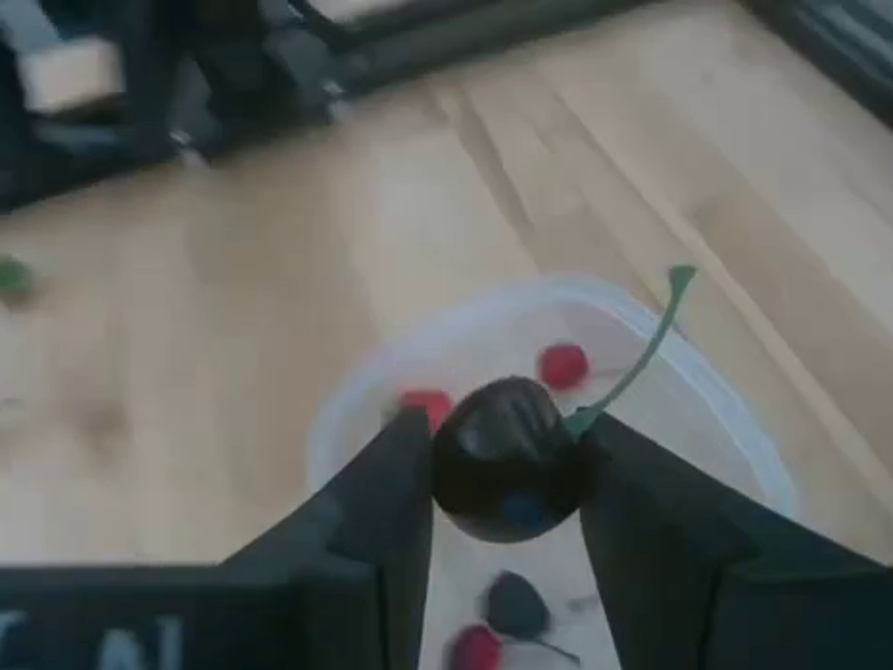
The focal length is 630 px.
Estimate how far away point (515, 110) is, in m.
0.42
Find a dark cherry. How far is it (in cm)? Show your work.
Location: (504, 461)
Edges: (463, 400), (546, 531)
Size in pixels = √((546 - 463)² + (531 - 400)²) = 155 px
Physical size ≈ 2.5 cm
Distance from the camera = focal length · physical size / size in pixels = 630 · 2.5 / 155 = 10.2 cm
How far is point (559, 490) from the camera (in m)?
0.10
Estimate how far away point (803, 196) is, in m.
0.35
